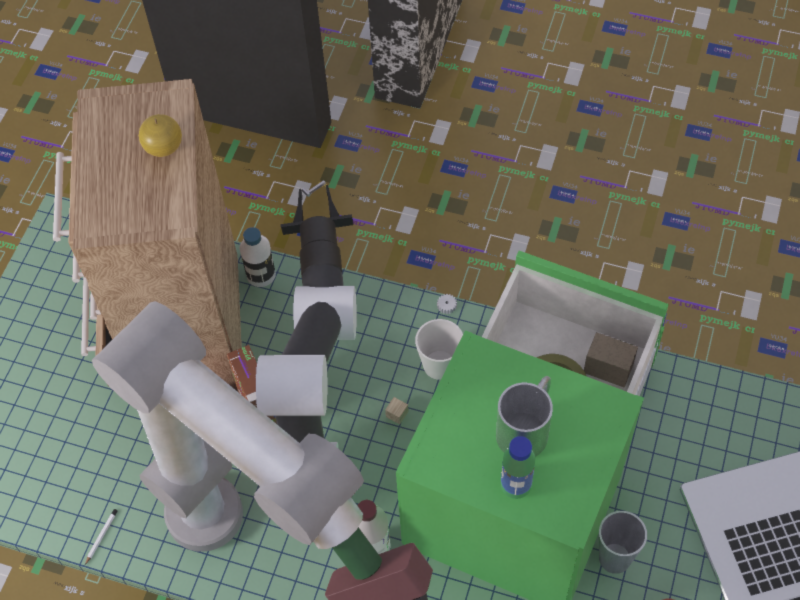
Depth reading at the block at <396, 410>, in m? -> Depth: 2.22 m.
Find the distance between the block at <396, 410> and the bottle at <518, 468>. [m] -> Close to 0.48 m.
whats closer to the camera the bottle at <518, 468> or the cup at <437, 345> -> It looks like the bottle is nearer.
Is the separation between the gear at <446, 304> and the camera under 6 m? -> yep
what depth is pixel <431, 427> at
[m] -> About 1.91 m from the camera.
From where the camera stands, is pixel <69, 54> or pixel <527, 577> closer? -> Going with pixel <527, 577>.
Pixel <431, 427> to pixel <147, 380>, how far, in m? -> Estimated: 0.48 m.
